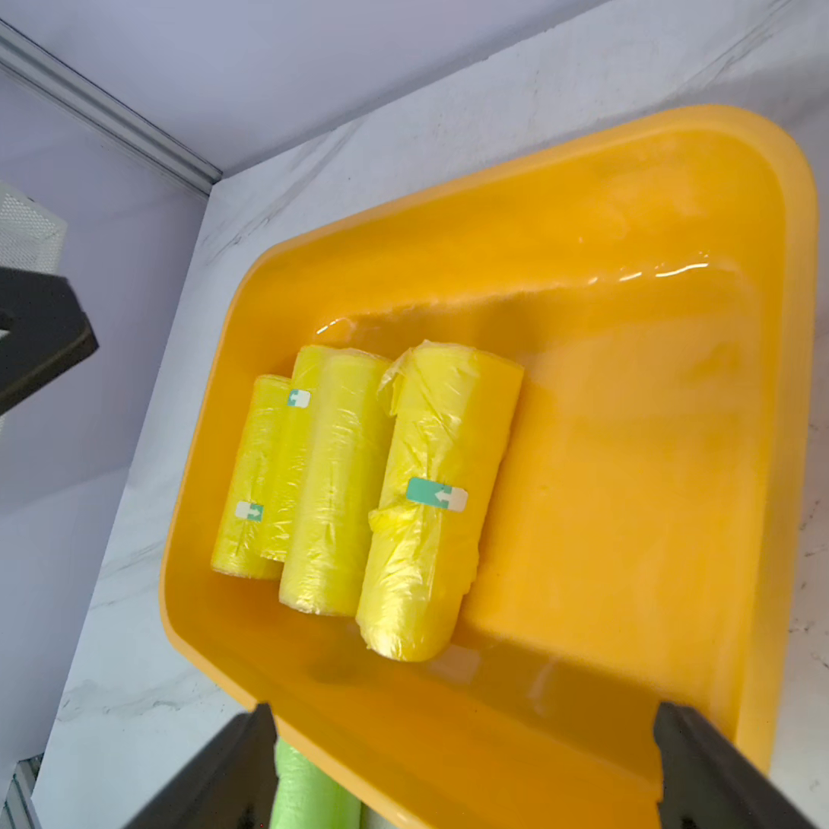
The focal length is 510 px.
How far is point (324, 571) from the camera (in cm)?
27.2
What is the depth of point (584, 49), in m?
0.313
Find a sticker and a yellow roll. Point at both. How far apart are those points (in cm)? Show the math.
Sticker: at (429, 492), depth ≈ 23.7 cm
Yellow roll: at (454, 388), depth ≈ 24.3 cm
Offset across the image ≈ 4.7 cm
Depth offset = 24.3 − 23.7 = 0.6 cm
Straight-line distance = √(offset across the image² + depth offset²) = √(4.7² + 0.6²) = 4.7 cm
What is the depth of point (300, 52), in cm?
44.9
